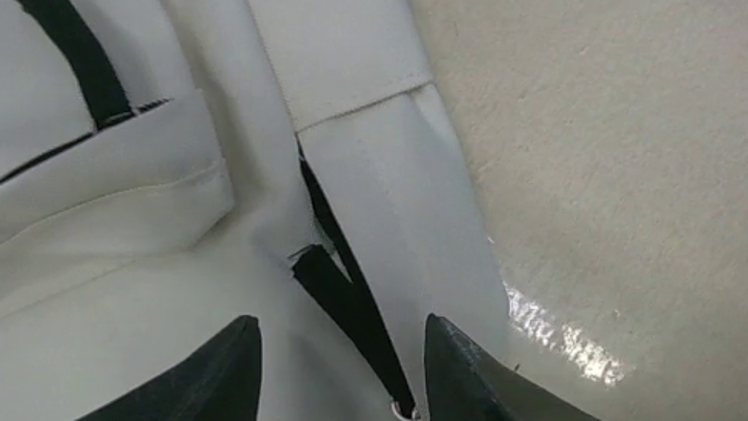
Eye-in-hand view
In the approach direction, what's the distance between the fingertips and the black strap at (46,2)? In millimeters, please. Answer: 72 millimeters in the pointing direction.
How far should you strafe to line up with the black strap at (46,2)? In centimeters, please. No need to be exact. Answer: 8 centimeters left, approximately.
